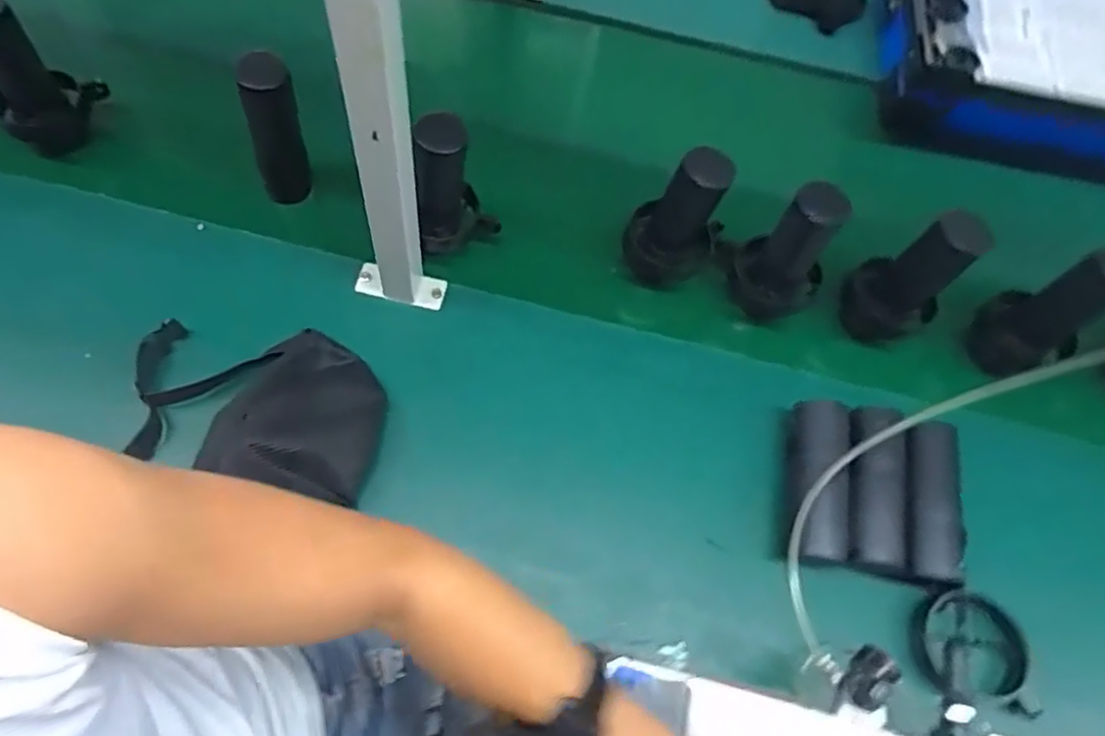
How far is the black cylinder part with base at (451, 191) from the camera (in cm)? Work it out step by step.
Edge pixels: (418, 118), (463, 246)
Real span ≈ 14.7 cm
Span in the image = √((463 − 418)² + (246 − 118)²) = 136 px
Focal length ≈ 640 px
Depth = focal length × real span ÷ span in the image = 640 × 14.7 ÷ 136 = 69.2 cm
